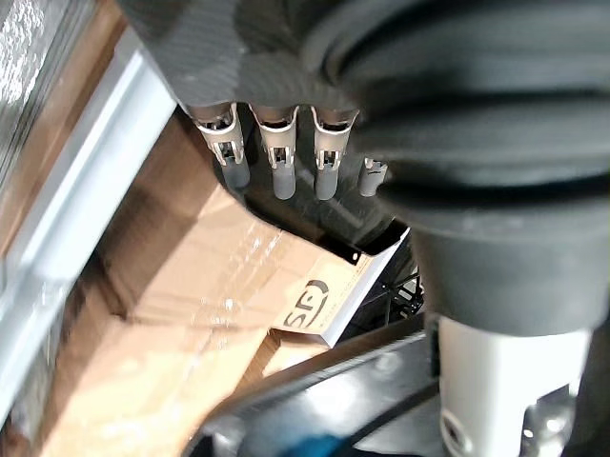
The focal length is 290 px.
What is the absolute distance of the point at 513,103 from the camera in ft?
0.138

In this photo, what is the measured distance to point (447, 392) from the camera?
2.59 inches

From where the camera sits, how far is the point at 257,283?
0.827 feet

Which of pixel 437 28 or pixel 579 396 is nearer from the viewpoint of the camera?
pixel 437 28

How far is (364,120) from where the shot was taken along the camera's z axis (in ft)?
0.223

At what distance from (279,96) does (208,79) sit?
0.067 ft

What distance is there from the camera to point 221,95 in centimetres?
8.7

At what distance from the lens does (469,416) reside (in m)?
0.062

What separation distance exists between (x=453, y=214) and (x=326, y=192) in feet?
0.433

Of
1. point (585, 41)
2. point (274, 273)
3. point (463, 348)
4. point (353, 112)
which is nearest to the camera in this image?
point (585, 41)

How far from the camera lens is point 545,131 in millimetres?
41

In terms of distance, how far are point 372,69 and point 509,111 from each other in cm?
2.7

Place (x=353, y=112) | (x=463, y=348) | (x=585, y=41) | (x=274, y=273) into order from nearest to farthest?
(x=585, y=41) < (x=463, y=348) < (x=353, y=112) < (x=274, y=273)

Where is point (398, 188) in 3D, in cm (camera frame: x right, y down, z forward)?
(1.9, -1.1, 6.4)

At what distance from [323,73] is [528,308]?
6.5 centimetres

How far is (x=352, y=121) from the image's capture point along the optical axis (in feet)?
0.398

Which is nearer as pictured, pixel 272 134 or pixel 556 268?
pixel 556 268

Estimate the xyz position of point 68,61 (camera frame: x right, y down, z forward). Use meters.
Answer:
(-0.121, -0.087, 0.139)

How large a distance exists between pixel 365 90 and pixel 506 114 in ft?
0.096

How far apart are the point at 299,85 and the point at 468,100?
49 mm

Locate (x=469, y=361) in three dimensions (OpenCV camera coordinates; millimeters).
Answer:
(32, 25, 59)

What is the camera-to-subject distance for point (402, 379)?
0.389 ft
